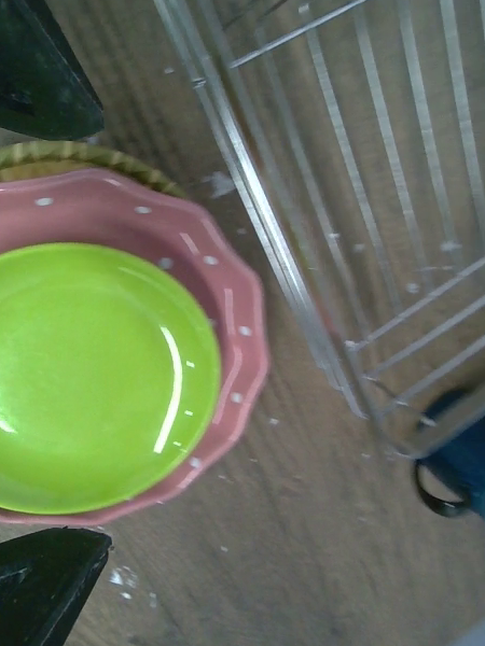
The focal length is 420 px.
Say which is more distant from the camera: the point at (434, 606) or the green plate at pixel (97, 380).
point at (434, 606)
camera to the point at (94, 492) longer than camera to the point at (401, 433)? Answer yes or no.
no
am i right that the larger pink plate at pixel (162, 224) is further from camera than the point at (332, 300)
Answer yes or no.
no
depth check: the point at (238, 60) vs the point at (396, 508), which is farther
point at (396, 508)
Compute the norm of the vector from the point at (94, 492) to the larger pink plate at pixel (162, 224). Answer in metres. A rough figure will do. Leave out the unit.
0.15
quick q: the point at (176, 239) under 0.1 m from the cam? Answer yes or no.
no
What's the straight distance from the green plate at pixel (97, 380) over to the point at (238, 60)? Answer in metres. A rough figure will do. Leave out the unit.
0.20
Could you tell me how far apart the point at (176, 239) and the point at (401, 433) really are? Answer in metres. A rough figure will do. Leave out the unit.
0.28
